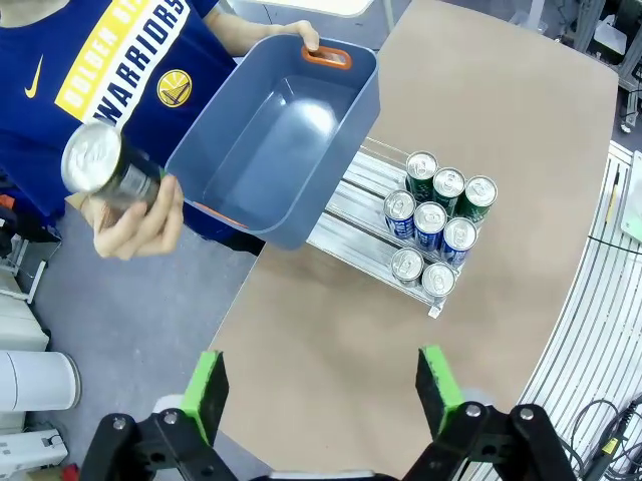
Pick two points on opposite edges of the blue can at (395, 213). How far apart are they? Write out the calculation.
Real size ≈ 4.4 cm
Edges: (384, 213), (412, 215)
Apparent size = √((412 − 384)² + (215 − 213)²) = 28 px
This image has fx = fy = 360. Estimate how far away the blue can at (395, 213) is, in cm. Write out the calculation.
Depth = focal length × real size ÷ apparent size = 360 × 4.4 ÷ 28 = 56.6 cm
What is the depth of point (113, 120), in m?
0.434
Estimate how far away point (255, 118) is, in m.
0.543
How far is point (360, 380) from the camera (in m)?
0.648
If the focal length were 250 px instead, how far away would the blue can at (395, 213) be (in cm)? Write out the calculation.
Depth = focal length × real size ÷ apparent size = 250 × 4.4 ÷ 28 = 39.3 cm
